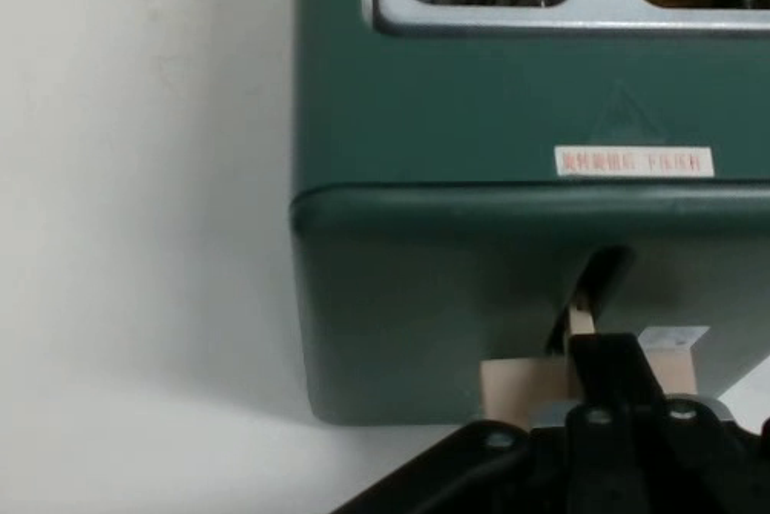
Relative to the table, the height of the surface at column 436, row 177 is 15.6 cm.
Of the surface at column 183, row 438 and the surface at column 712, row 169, the surface at column 183, row 438 is lower.
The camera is 30.1 cm above the table.
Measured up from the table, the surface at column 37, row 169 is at 0.0 cm.
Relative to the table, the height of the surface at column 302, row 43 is 15.3 cm.
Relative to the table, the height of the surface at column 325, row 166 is 15.5 cm.
